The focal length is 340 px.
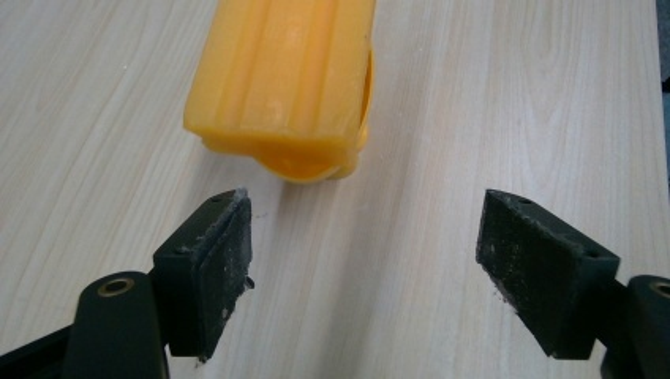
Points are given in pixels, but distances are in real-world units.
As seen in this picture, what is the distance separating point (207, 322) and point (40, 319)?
20.8cm

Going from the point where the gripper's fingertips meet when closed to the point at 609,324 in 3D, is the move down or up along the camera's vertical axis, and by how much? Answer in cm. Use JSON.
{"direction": "down", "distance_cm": 1.9}

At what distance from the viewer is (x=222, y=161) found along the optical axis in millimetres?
227

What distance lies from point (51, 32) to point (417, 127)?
307 millimetres

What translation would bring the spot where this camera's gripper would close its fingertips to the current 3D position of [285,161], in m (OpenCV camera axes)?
(-0.032, -0.020, 0.040)

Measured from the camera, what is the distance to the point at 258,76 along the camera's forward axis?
0.459 feet

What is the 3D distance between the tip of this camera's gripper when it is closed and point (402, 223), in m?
0.095

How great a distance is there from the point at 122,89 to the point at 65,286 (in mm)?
143

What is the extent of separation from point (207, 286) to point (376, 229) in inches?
5.60

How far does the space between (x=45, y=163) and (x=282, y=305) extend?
0.653 feet

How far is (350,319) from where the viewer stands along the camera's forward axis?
0.189m

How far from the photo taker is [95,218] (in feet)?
0.728

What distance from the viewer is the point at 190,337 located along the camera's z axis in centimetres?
6.9

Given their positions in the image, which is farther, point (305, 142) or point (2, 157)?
point (2, 157)

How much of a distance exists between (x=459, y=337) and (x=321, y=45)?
16.1 cm

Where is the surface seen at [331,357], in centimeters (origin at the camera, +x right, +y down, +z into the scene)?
(-0.2, 9.0, 18.4)

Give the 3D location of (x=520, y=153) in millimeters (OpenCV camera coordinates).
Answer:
(114, -22, 211)

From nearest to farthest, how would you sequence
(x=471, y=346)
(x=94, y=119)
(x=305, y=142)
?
(x=305, y=142)
(x=471, y=346)
(x=94, y=119)

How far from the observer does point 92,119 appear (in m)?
0.248

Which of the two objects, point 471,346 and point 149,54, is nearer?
point 471,346

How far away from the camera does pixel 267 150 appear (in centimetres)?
14.6

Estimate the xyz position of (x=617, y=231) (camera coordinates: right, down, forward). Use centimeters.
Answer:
(15.8, 2.3, 19.1)

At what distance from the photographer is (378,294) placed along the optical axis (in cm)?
19.2

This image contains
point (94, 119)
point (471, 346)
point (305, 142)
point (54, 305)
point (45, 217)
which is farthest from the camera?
point (94, 119)

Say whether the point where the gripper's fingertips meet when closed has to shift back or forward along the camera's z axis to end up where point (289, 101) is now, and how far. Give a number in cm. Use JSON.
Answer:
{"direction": "forward", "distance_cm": 2.2}

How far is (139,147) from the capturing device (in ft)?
0.776

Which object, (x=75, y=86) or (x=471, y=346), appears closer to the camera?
(x=471, y=346)
